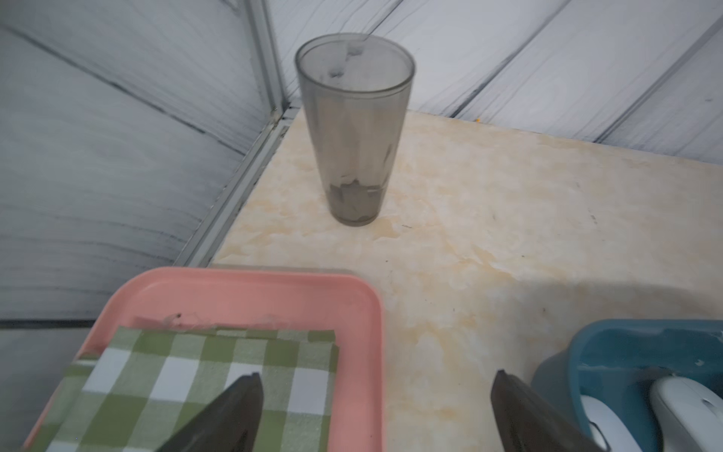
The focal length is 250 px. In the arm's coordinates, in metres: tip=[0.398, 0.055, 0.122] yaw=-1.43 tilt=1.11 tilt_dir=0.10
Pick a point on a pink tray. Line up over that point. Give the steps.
Pink tray: pixel (272, 300)
Spot straight below the gripper: (356, 405)
Offset right in the picture ≈ -0.074 m
Offset up in the picture ≈ 0.071 m
Picture right, in the arm's axes = (cos(yaw), sin(yaw)) = (cos(-1.43), sin(-1.43)) = (0.140, -0.990)
Picture up, in the arm's axes = (-sin(yaw), cos(yaw)) = (0.990, 0.140)
Move = offset right * picture right + offset up * picture up = -0.074 * (0.140, -0.990) + 0.071 * (0.990, 0.140) = (0.060, 0.083) m
Goal = tip + move = (0.398, 0.055) + (0.060, 0.083) = (0.458, 0.138) m
Distance to move = sqrt(0.060^2 + 0.083^2) = 0.102 m
Already lined up (within 0.02 m)? 0.102 >= 0.02, so no
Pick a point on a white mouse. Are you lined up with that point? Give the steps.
White mouse: pixel (603, 435)
Spot straight below the gripper: (356, 405)
Offset right in the picture ≈ 0.161 m
Offset up in the picture ≈ -0.017 m
Picture right, in the arm's axes = (cos(yaw), sin(yaw)) = (cos(-1.43), sin(-1.43)) = (0.140, -0.990)
Picture up, in the arm's axes = (-sin(yaw), cos(yaw)) = (0.990, 0.140)
Move = offset right * picture right + offset up * picture up = 0.161 * (0.140, -0.990) + (-0.017) * (0.990, 0.140) = (0.006, -0.162) m
Goal = tip + move = (0.398, 0.055) + (0.006, -0.162) = (0.404, -0.107) m
Distance to move = sqrt(0.006^2 + (-0.162)^2) = 0.162 m
Lined up (within 0.02 m)? 0.162 >= 0.02, so no
